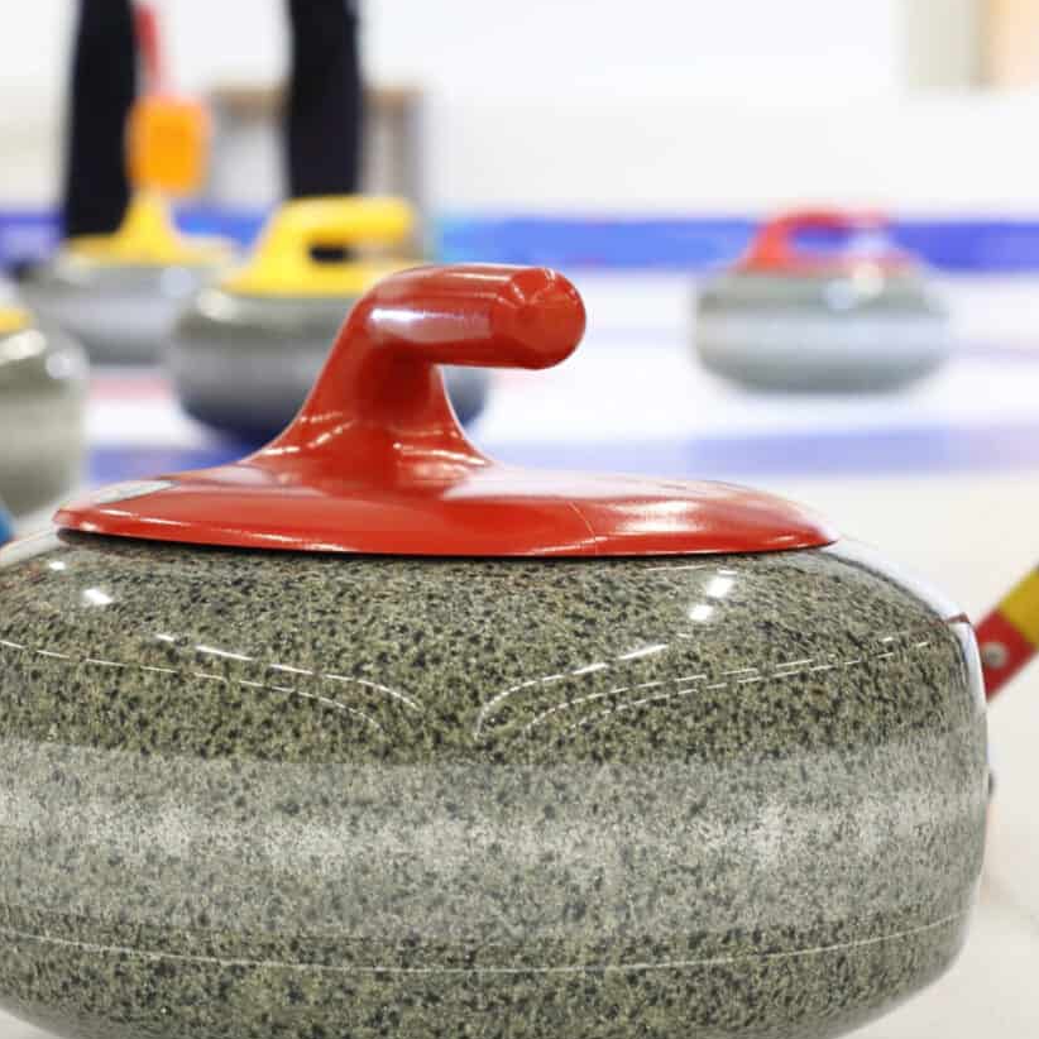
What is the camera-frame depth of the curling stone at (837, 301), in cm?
352.0
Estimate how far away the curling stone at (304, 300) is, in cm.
285.7
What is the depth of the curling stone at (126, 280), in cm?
401.6
